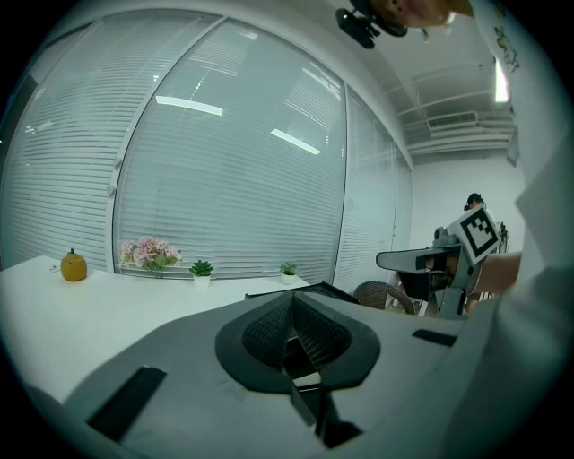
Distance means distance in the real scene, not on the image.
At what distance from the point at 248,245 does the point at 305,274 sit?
13.50 inches

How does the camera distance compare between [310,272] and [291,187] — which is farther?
[310,272]

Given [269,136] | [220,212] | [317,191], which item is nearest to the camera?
[220,212]

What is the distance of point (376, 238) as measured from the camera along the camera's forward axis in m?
1.037

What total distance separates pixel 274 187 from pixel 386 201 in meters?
1.117

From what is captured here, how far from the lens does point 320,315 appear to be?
0.241ft

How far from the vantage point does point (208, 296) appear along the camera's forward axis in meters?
0.342

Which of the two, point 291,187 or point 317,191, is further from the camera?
point 317,191

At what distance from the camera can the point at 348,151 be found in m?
0.797

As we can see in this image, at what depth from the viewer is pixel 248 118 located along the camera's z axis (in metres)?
0.477

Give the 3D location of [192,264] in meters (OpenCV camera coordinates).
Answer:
(-0.342, 0.136, 0.419)

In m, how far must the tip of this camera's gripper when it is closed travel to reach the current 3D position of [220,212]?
0.446

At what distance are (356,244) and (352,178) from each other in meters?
0.453

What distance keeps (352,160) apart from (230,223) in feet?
2.834

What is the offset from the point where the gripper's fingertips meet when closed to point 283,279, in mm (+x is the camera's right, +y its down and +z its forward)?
(-23, 152, 401)

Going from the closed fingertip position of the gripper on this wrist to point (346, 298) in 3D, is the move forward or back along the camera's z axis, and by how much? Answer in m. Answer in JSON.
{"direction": "forward", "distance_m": 0.205}

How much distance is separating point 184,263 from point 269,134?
0.625 m

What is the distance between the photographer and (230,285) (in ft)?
1.436

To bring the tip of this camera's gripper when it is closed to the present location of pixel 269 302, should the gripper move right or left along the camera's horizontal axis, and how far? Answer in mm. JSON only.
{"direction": "left", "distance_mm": 21}

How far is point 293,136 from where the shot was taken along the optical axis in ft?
1.940

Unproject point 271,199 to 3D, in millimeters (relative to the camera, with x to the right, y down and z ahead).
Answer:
(-69, -117, 560)

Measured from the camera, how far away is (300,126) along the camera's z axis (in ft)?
1.987

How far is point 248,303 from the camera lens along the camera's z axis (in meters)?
0.085

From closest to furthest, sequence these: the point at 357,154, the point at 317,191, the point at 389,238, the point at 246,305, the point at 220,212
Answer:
the point at 246,305 → the point at 220,212 → the point at 317,191 → the point at 357,154 → the point at 389,238

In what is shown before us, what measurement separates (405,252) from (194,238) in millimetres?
565

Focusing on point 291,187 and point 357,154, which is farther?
point 357,154

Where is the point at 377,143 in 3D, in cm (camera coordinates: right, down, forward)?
(83.2, -77.6, 100.7)
